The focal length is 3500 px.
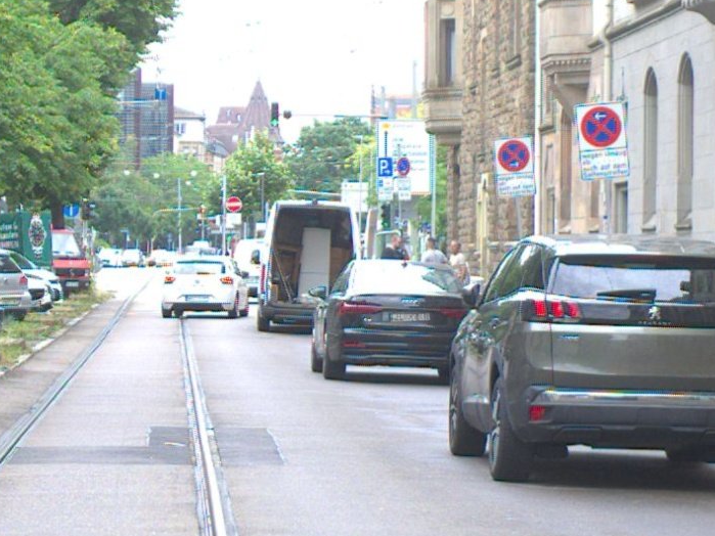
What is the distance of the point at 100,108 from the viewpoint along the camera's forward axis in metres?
70.4

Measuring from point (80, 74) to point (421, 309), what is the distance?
2336 cm

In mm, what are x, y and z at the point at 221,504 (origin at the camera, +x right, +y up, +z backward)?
(-760, -1313, -19566)

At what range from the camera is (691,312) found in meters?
22.1

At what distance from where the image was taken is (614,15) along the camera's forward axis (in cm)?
5562

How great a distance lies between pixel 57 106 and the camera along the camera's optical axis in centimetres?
6200

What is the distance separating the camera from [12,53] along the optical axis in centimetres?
5107

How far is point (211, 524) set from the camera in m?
18.5

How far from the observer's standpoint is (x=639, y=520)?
64.1 feet

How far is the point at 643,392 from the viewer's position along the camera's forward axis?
22020 millimetres

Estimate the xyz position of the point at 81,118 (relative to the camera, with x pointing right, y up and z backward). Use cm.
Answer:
(-492, 266, -6232)

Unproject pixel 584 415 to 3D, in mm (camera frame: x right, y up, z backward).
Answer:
(1419, -922, -22045)

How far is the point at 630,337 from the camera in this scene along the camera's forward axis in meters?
22.1
